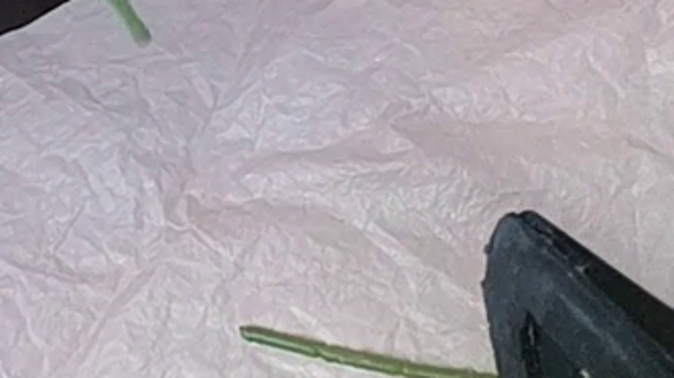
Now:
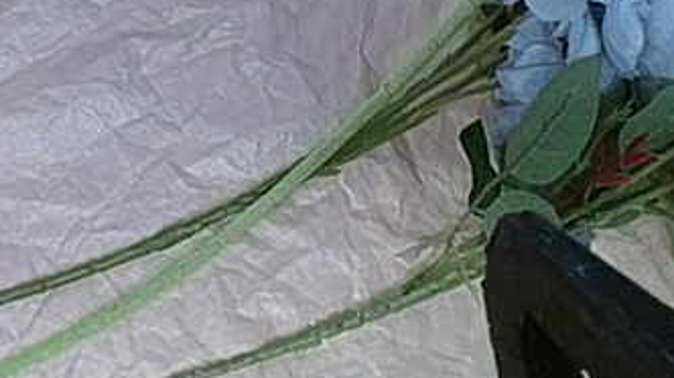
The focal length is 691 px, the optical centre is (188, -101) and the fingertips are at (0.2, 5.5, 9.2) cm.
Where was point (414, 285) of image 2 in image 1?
out of view
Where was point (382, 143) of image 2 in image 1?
out of view
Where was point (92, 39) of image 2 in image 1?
[593, 128]
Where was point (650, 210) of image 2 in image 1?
out of view
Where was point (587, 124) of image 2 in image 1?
out of view
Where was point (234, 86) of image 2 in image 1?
out of view
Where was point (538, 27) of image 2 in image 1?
out of view
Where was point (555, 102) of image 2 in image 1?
out of view
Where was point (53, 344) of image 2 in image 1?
out of view
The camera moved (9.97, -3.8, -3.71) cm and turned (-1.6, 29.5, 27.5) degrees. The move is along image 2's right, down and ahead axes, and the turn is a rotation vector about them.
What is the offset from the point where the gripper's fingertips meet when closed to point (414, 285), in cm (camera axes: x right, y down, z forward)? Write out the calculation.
In image 1: out of view, so can't triangulate
Depth ≈ 23.4 cm
Right of the camera ≈ 9.0 cm
Down from the camera ≈ 15.3 cm
From the fingertips = (right, down, depth) - fingertips = (9.0, 15.3, 23.4) - (0.2, 5.5, 9.2) = (8.8, 9.8, 14.2) cm
Would closing now pinch that exact spot? no
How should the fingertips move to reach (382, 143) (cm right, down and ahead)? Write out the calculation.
In image 1: out of view, so can't triangulate
Depth ≈ 26.7 cm
Right of the camera ≈ 8.1 cm
Down from the camera ≈ 10.1 cm
From the fingertips = (right, down, depth) - fingertips = (8.1, 10.1, 26.7) - (0.2, 5.5, 9.2) = (7.9, 4.6, 17.5) cm
Would closing now pinch that exact spot? no
